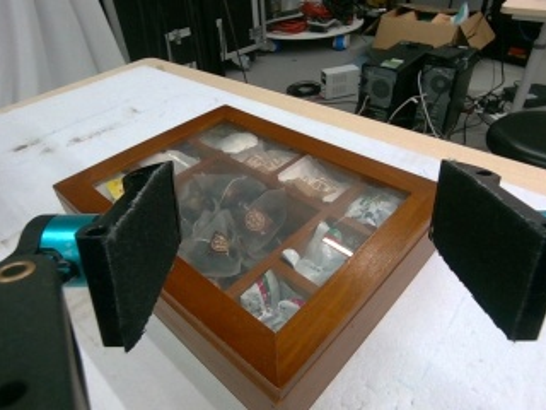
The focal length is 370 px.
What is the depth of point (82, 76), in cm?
174.7
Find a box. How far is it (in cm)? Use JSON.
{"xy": [413, 23], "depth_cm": 225.3}
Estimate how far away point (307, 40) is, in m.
2.98
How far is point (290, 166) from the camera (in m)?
0.33
